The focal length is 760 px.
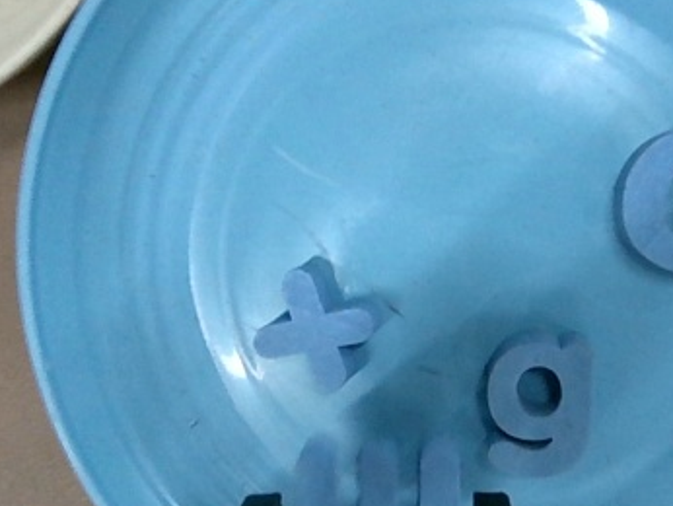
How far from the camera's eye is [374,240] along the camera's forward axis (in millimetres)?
181

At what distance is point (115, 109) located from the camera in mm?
179

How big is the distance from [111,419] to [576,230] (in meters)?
0.121

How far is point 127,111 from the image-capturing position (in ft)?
0.592

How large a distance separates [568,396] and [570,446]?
12mm

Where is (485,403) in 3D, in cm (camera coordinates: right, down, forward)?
(3.6, 3.7, 18.0)

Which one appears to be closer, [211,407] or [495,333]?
[495,333]

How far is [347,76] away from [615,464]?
112 millimetres

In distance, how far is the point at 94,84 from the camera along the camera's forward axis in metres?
0.173

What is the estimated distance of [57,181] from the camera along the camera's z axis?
0.178 metres

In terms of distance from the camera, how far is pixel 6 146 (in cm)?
20.8

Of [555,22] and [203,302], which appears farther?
[203,302]

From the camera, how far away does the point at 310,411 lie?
0.191 metres

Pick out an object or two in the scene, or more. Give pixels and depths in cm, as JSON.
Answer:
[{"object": "round blue plastic plate", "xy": [170, 80], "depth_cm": 18.0}]

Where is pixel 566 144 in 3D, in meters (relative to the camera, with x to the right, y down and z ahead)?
(0.052, -0.024, 0.165)

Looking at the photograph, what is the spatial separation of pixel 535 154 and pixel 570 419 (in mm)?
61

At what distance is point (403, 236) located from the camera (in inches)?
7.06
